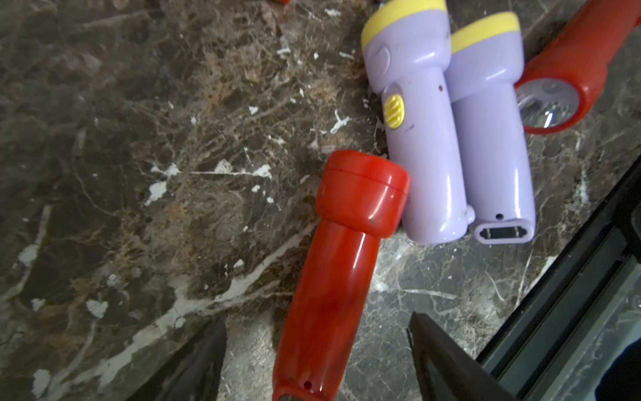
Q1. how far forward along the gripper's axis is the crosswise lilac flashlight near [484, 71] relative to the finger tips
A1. 7.9 cm.

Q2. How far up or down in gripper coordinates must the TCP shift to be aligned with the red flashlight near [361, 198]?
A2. 4.3 cm up.

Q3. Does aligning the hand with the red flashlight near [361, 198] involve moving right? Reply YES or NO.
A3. YES.

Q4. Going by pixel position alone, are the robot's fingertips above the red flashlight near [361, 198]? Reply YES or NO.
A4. NO.

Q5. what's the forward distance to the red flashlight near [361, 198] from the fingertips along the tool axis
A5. 2.9 cm.

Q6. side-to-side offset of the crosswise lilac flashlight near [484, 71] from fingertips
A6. 9.3 cm to the right.

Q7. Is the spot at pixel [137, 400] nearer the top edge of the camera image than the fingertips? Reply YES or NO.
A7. NO.

